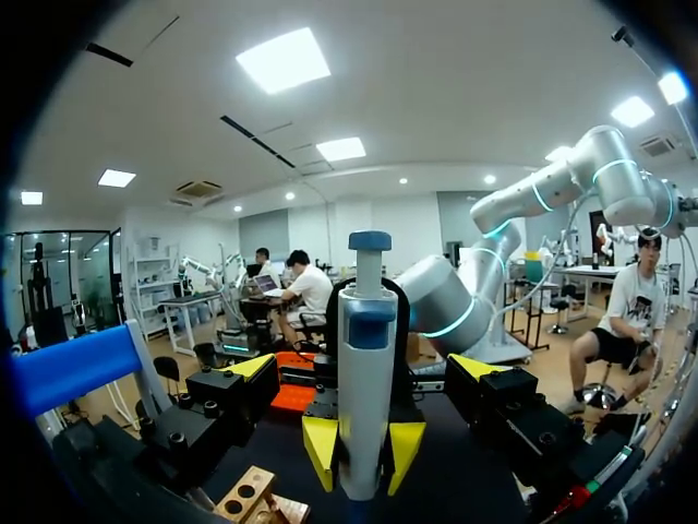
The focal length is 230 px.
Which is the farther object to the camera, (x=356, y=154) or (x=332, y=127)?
(x=356, y=154)

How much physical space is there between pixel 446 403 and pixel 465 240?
5244 mm

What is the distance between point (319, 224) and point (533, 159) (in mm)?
4920

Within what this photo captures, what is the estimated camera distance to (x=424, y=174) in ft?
12.644

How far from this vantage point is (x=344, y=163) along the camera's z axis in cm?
345.7

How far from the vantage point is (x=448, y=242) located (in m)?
5.092

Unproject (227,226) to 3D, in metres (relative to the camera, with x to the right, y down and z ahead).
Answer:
(-3.685, -1.281, 5.630)

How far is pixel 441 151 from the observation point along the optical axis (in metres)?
3.051

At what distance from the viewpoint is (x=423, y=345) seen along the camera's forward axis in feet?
8.550

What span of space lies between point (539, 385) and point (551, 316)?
2.285m

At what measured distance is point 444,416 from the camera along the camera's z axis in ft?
1.286

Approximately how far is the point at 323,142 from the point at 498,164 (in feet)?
9.840

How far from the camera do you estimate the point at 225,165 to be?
2705 millimetres

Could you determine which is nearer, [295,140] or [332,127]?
[332,127]

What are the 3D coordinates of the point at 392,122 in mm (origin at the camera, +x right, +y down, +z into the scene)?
(382, -1754, 2291)

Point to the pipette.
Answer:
(368, 329)

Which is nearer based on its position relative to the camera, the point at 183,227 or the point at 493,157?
the point at 493,157

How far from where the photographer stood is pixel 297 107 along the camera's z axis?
180.5 cm
